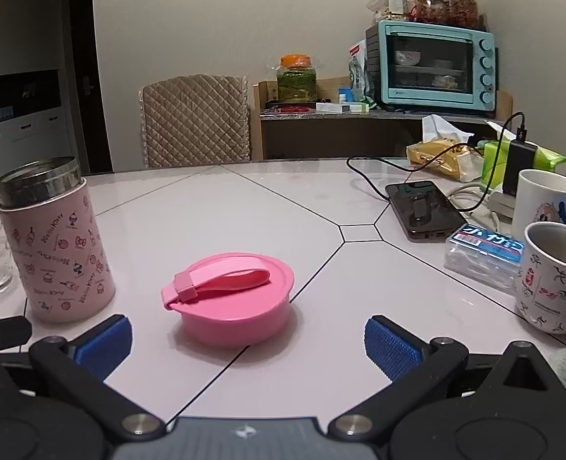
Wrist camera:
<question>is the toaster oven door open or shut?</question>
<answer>The toaster oven door is shut.</answer>
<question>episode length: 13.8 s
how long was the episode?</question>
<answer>13.8 s</answer>
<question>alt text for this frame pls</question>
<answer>A robot gripper faces a round table with household items on it and a toaster oven in the background.</answer>
<question>Need to know how much deeper the point @ (246, 208) is than the phone @ (424, 210).</question>
<answer>Looks like 7.0 centimetres.</answer>
<question>How much distance separates the camera from the point @ (233, 295)?</question>
<answer>The point @ (233, 295) sits about 25.5 centimetres away.</answer>
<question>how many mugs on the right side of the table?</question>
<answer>There are two mugs on the right.</answer>
